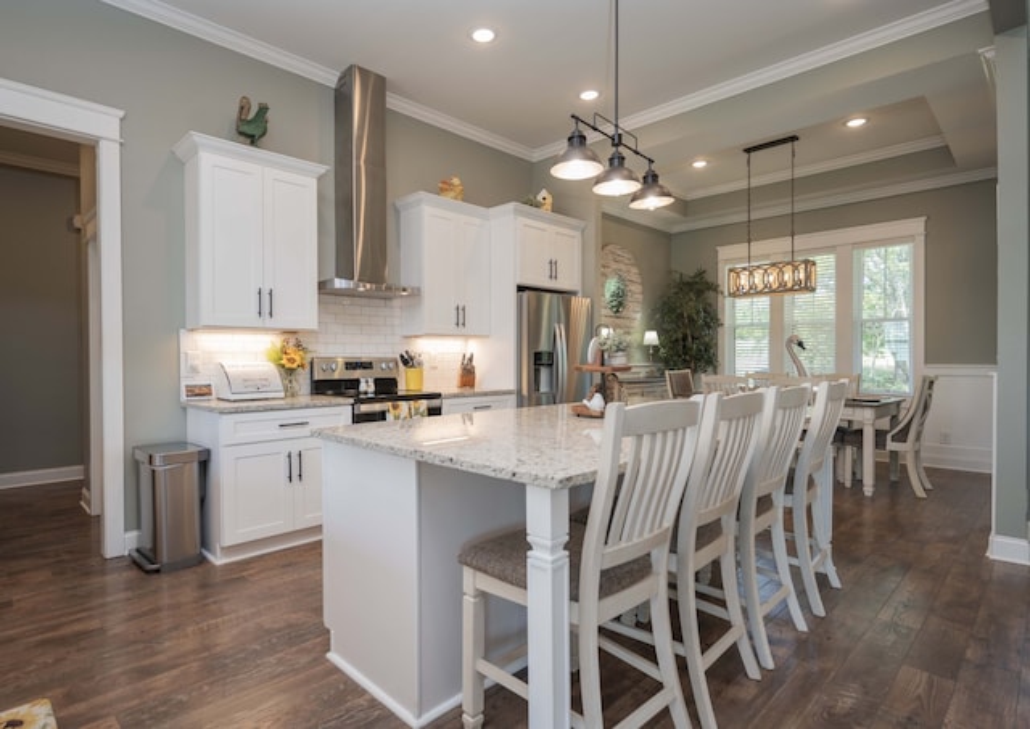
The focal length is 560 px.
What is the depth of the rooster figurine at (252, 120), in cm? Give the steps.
Opposite edges: (249, 98), (249, 143)
True span ~ 29.4 cm
Span in the image = 143 - 98 = 45 px
Depth = focal length * true span / span in the image = 560 * 29.4 / 45 = 365.9 cm
